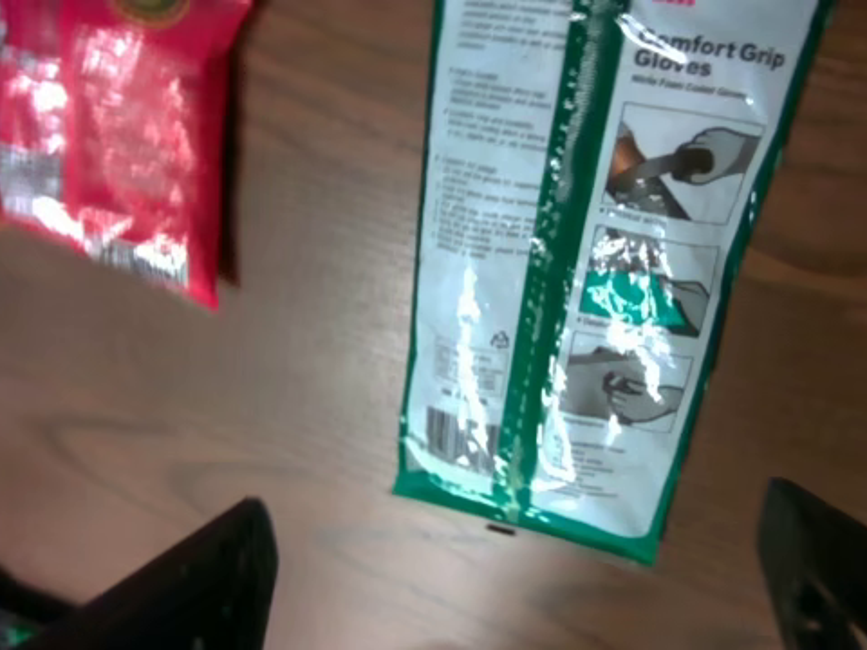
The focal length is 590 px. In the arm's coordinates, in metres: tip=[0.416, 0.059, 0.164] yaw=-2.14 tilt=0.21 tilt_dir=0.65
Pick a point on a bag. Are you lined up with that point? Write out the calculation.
Bag: at (107, 65)
Where the gripper would land: (580, 274)
Error right in the picture ≈ -0.186 m
Error up in the picture ≈ 0.081 m
Picture right, in the arm's axes = (cos(yaw), sin(yaw)) = (cos(-2.14), sin(-2.14)) = (-0.539, -0.842)
Picture up, in the arm's axes = (-sin(yaw), cos(yaw)) = (0.842, -0.539)
Move = error right · picture right + error up · picture up = -0.186 · (-0.539, -0.842) + 0.081 · (0.842, -0.539) = (0.168, 0.113) m
Target = tip + move = (0.416, 0.059) + (0.168, 0.113) = (0.584, 0.172) m
Length of the move = √(0.168² + 0.113²) = 0.202 m
Lined up (within 0.02 m)? 0.202 ≥ 0.02, so no
